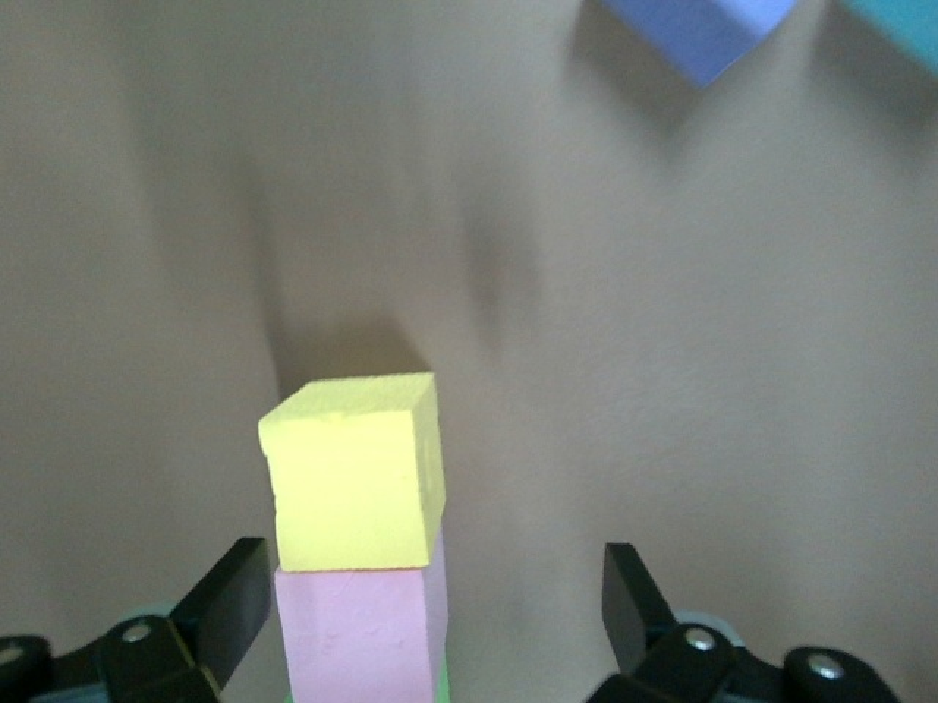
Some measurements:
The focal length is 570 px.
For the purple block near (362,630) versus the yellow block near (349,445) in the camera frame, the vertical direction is down.
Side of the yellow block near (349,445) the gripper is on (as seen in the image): right
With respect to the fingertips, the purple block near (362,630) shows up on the left side of the frame.
